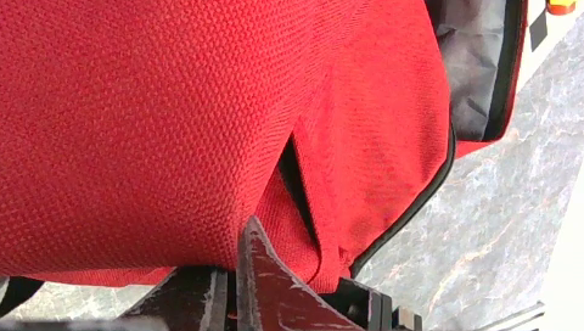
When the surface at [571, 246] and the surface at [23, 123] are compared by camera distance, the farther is the surface at [571, 246].
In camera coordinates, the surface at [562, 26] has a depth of 633 millimetres.
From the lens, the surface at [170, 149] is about 106 millimetres away.
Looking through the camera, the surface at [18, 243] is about 105 millimetres away.
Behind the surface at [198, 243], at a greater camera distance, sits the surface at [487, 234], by 554 millimetres.
